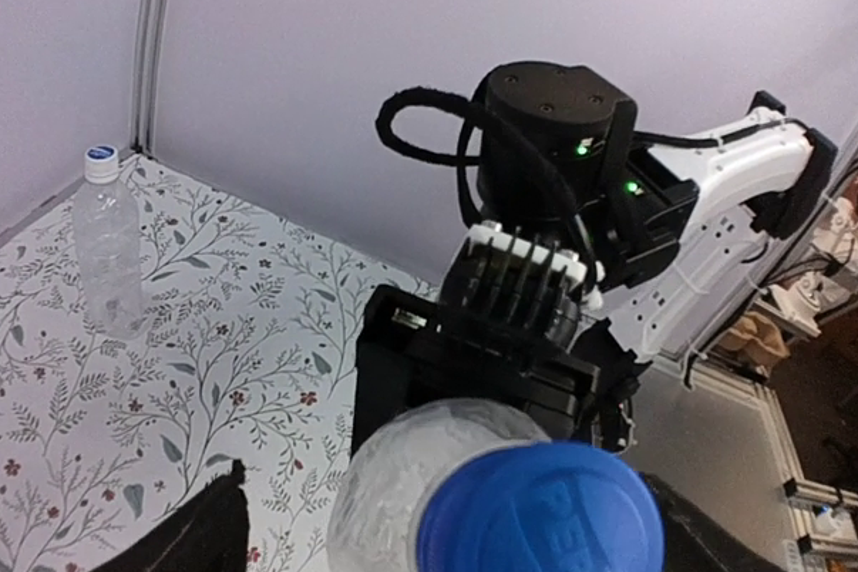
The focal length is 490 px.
If you edit the photo so the bottle at (106, 212) and the blue cap at (539, 525) trade places, would the bottle at (106, 212) then be on the left or right of the blue cap at (539, 525)?
A. right B. left
A. right
If the bottle at (106, 212) got shoved toward the blue cap at (539, 525), would it move to the right from the camera's view?
A. no B. yes
B. yes
